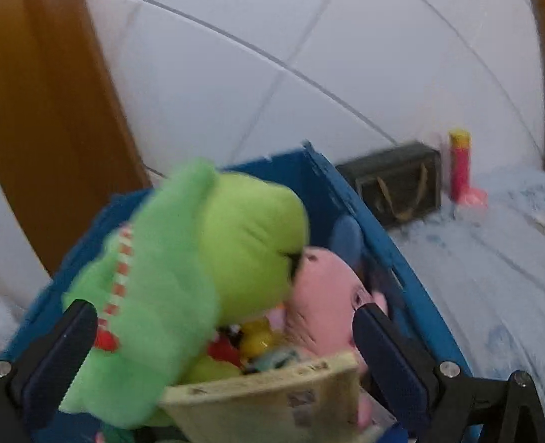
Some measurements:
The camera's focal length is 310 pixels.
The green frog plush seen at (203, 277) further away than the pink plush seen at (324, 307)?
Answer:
No.
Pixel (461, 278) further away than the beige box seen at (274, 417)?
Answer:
Yes.
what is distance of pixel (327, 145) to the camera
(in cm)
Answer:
82.5 centimeters.
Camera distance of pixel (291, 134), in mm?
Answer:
802 millimeters.
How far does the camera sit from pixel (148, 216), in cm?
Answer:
16.5 centimeters.
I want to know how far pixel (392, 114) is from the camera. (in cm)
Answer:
79.7 centimeters.
